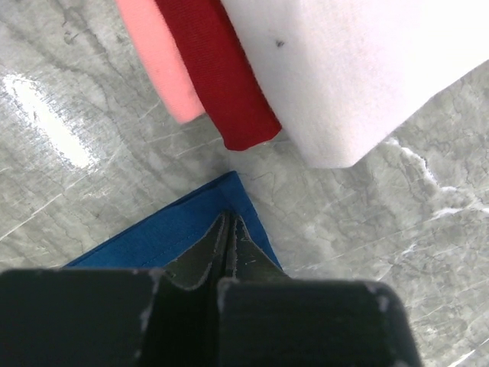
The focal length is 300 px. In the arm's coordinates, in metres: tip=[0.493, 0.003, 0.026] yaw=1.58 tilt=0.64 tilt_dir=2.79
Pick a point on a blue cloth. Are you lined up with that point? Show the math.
Blue cloth: pixel (150, 244)
Going straight down, the gripper lands at: (227, 213)
Error right in the image ≈ -0.041 m
Error up in the image ≈ -0.015 m
Image right, in the arm's axes = (cos(yaw), sin(yaw)) = (cos(1.58), sin(1.58)) = (-0.009, 1.000)
Image up, in the arm's axes = (-sin(yaw), cos(yaw)) = (-1.000, -0.009)
Move = error right · image right + error up · image up = -0.041 · (-0.009, 1.000) + (-0.015) · (-1.000, -0.009) = (0.015, -0.041) m
Goal = tip + move = (0.493, 0.003) + (0.015, -0.041) = (0.508, -0.038) m
Distance to move = √(0.015² + (-0.041)²) = 0.044 m
Lined up (within 0.02 m)? 0.044 ≥ 0.02, so no
